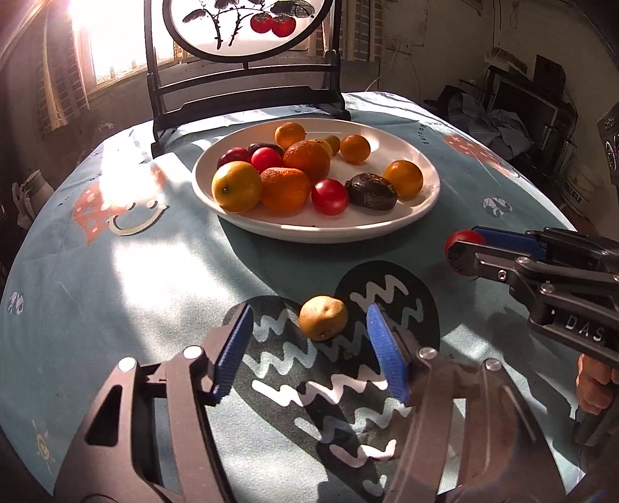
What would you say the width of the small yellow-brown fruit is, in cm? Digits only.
2.9
